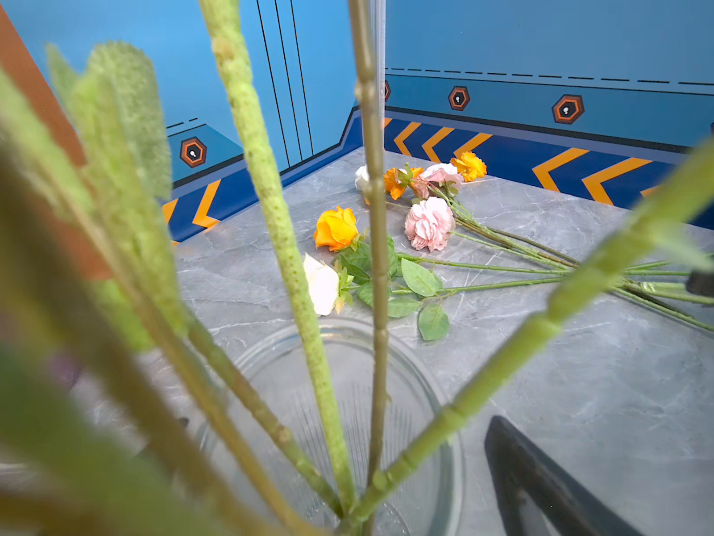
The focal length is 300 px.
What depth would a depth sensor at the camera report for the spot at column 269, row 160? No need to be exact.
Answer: around 3 inches
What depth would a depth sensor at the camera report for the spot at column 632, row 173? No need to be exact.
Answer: around 21 inches
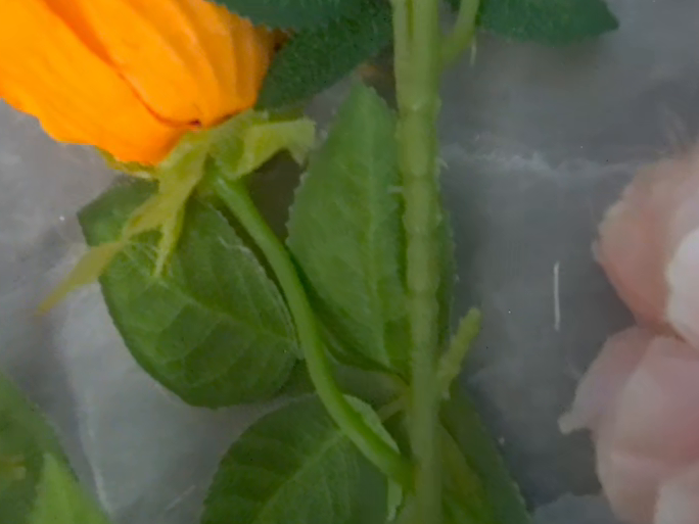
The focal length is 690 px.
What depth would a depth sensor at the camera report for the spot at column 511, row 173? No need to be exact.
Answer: around 5 inches
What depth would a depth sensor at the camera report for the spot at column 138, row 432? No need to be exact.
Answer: around 6 inches
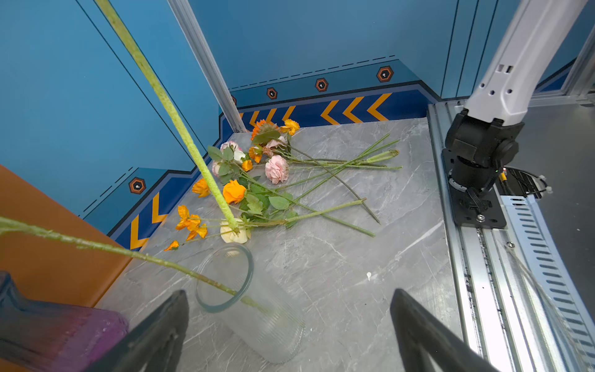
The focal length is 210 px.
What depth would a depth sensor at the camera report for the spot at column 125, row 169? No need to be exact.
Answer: around 23 inches
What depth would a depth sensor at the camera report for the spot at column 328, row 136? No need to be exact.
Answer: around 27 inches
